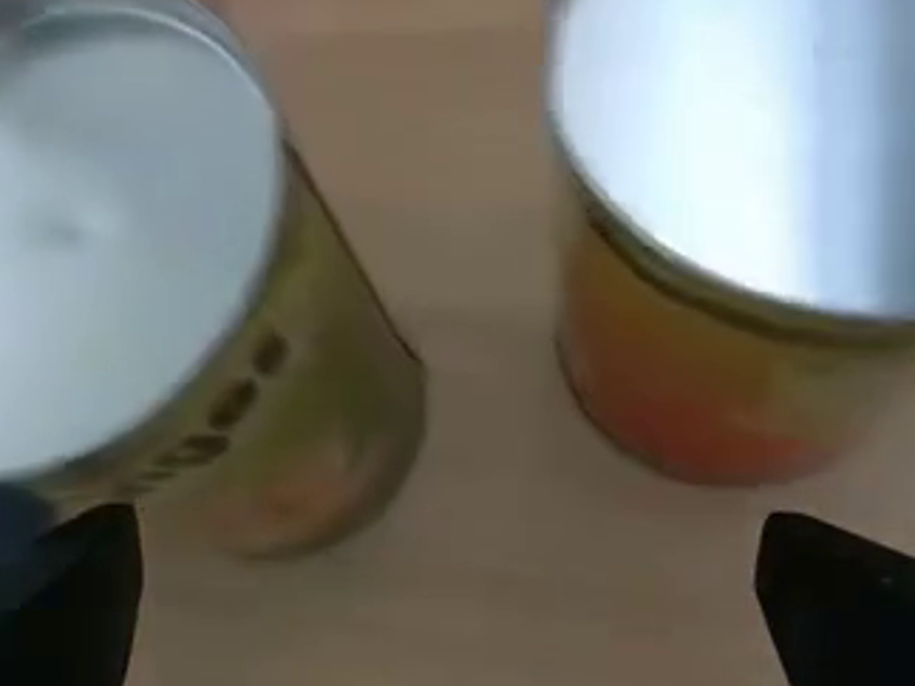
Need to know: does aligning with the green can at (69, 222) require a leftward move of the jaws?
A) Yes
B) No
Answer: A
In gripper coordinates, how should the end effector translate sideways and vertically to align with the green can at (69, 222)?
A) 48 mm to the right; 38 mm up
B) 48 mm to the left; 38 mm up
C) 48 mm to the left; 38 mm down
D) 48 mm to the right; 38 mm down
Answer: B
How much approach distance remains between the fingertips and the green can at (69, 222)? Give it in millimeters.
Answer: 13 mm
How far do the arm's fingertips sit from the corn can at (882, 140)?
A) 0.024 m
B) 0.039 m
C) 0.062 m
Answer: C
